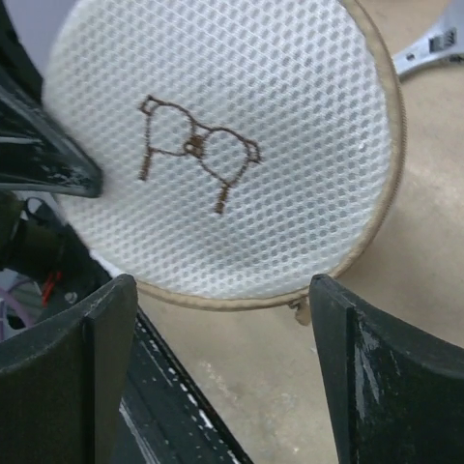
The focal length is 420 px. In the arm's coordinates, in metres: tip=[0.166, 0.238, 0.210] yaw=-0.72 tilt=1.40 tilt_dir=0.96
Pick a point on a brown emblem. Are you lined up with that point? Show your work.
Brown emblem: at (197, 150)
Where the gripper would land if lowered vertically: (373, 368)
Error right in the picture ~ -0.012 m
Error up in the picture ~ 0.062 m
Picture right, in the arm's axes = (cos(yaw), sin(yaw)) = (cos(-0.72), sin(-0.72)) = (0.752, -0.659)
Picture up, in the arm's axes = (-sin(yaw), cos(yaw)) = (0.659, 0.752)
Move = error right * picture right + error up * picture up = -0.012 * (0.752, -0.659) + 0.062 * (0.659, 0.752) = (0.032, 0.055) m
Target = tip + move = (0.166, 0.238) + (0.032, 0.055) = (0.198, 0.293) m
Length of the move = sqrt(0.032**2 + 0.055**2) = 0.064 m
Lined up (within 0.02 m)? 0.064 >= 0.02, so no
